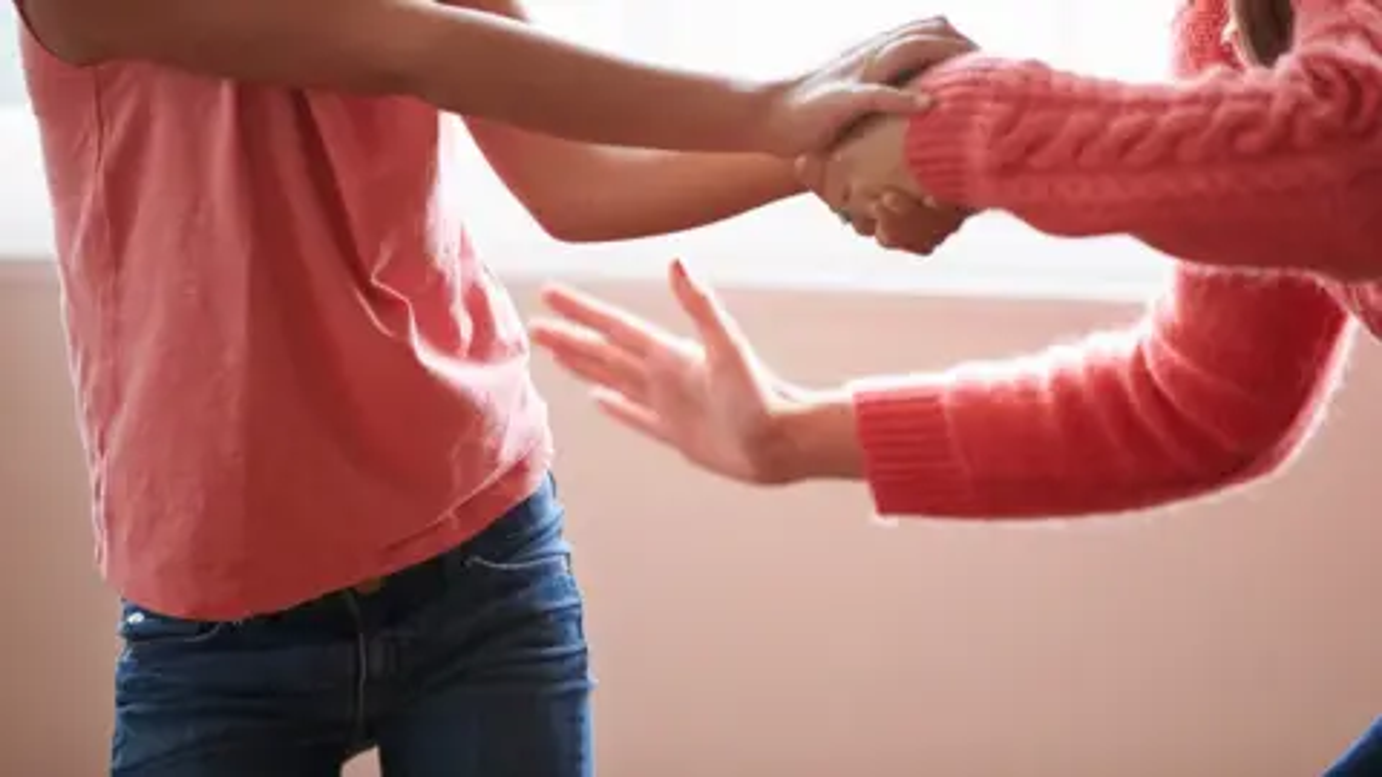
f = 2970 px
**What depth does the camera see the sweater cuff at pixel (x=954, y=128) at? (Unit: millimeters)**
1703

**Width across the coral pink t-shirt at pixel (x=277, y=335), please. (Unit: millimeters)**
355

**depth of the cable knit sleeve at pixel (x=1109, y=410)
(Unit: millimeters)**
1931

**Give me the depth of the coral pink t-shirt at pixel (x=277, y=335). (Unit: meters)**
1.859

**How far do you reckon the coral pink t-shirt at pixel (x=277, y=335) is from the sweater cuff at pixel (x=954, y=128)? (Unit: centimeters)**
45.3

